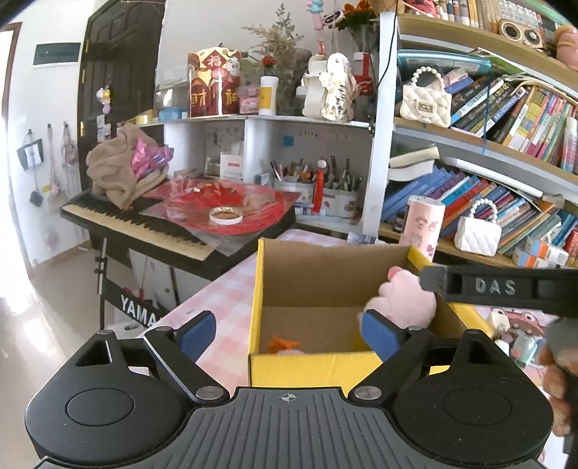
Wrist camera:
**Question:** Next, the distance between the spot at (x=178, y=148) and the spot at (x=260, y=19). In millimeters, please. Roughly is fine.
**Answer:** It comes to 637 millimeters.

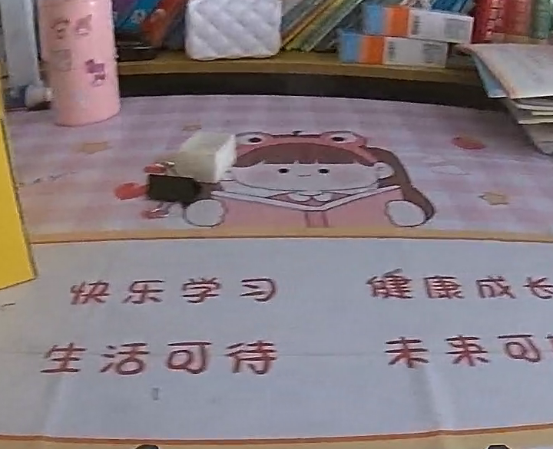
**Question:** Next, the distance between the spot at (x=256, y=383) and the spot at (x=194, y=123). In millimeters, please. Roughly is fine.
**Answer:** It comes to 408 millimeters.

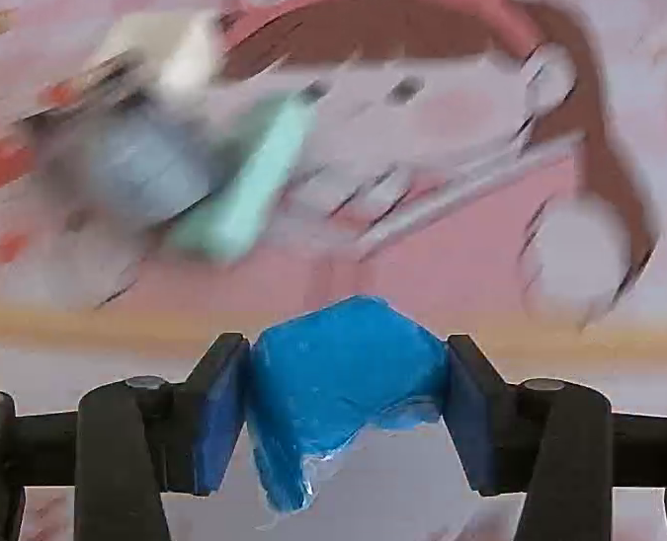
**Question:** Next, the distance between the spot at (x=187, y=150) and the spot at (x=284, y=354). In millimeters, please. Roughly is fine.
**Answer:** It comes to 109 millimeters.

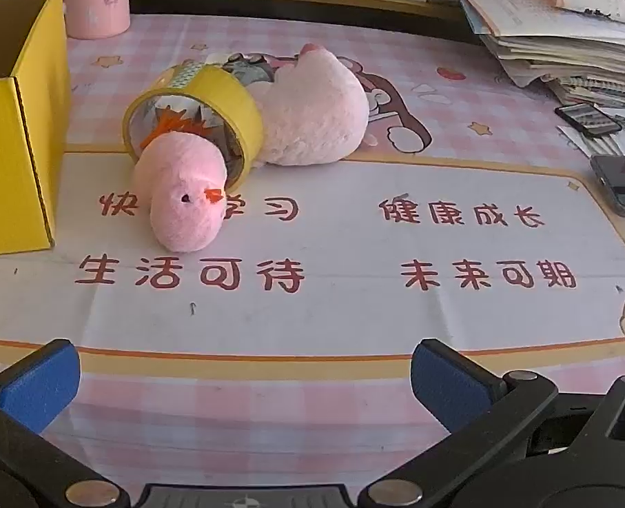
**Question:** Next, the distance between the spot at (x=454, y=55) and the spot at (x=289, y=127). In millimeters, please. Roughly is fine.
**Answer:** It comes to 394 millimeters.

